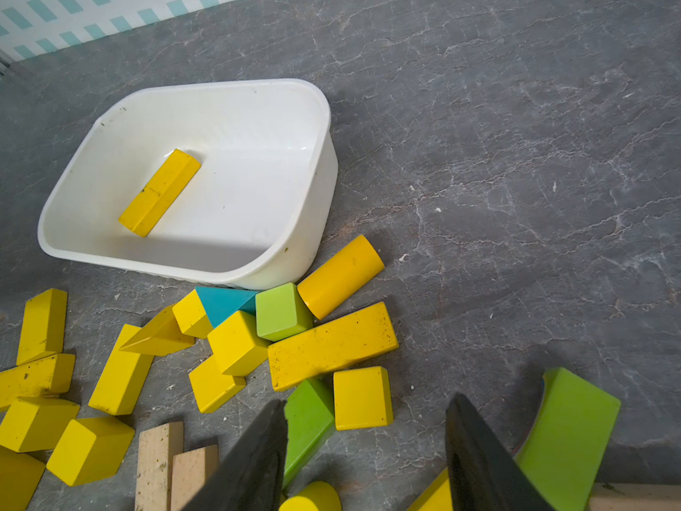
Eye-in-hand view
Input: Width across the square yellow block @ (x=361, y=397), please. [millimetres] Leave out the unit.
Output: 33
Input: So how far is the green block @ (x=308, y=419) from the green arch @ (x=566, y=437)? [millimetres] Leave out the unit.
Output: 136
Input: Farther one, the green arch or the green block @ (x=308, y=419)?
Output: green block
